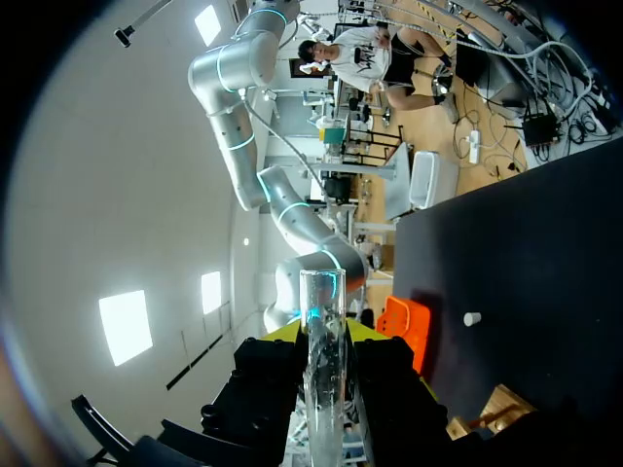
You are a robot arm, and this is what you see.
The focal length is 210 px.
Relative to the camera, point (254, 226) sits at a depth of 5.01 meters.
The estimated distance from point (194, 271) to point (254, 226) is 2.70 meters.
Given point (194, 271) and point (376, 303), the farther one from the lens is point (376, 303).
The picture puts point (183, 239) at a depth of 2.18 meters.
